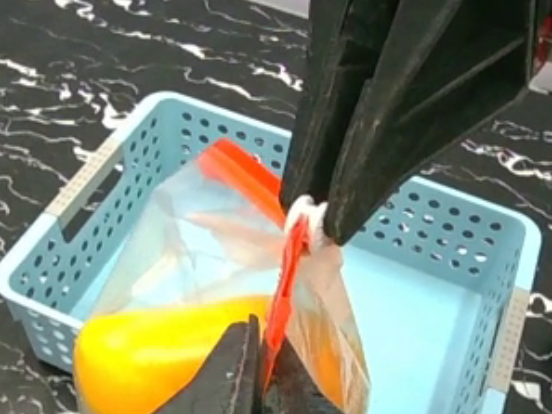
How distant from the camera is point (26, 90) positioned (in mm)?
663

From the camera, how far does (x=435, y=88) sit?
8.19 inches

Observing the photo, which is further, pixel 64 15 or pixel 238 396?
pixel 64 15

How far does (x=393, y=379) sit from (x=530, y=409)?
0.316 ft

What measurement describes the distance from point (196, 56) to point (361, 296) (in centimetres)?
31.7

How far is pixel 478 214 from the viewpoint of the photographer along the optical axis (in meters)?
0.503

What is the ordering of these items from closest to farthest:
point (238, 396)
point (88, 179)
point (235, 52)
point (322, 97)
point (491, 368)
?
point (238, 396), point (322, 97), point (491, 368), point (88, 179), point (235, 52)

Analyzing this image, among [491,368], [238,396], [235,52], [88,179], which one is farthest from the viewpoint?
[235,52]

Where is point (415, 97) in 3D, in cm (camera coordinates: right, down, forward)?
(3.9, -3.0, 20.5)

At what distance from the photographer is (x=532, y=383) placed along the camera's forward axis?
50.3 centimetres

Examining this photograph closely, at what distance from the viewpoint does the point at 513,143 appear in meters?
0.680

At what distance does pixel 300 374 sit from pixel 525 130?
2.077 feet

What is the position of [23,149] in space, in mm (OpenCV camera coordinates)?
(-212, -48, 611)

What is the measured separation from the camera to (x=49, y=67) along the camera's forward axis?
69.0 cm

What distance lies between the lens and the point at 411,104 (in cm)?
20.5

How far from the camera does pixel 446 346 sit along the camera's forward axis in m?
0.511

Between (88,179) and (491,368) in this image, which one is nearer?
(491,368)

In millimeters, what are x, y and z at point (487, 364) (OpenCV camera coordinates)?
(125, 93, 426)

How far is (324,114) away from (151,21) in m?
0.591

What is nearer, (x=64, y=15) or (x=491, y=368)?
(x=491, y=368)

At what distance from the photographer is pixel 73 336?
42.0cm

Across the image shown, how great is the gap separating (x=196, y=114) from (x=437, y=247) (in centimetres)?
20.4

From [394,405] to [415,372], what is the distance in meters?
0.031
